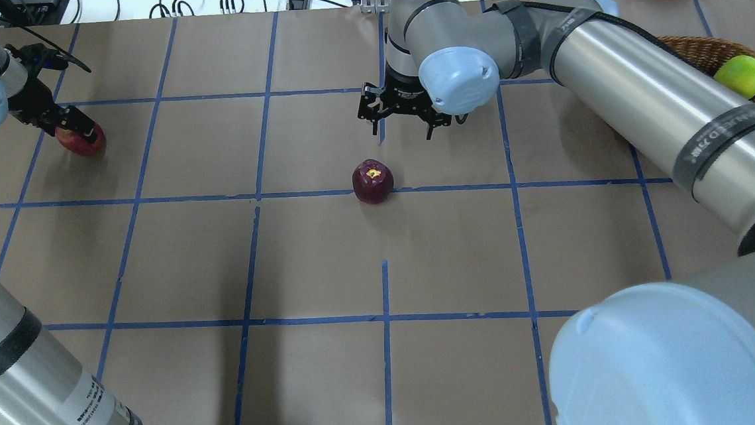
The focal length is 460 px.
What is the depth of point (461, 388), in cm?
73.6
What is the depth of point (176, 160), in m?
0.941
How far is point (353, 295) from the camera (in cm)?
80.3
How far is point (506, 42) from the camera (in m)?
0.479
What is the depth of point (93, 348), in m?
0.795
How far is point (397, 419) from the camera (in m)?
0.718
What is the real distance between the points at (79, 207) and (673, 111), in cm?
98.2
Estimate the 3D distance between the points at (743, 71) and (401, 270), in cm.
72.5
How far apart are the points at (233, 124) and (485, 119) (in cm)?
52.0
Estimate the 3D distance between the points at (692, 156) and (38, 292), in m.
0.998
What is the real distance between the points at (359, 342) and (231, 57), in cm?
68.5
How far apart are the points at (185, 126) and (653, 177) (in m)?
0.933
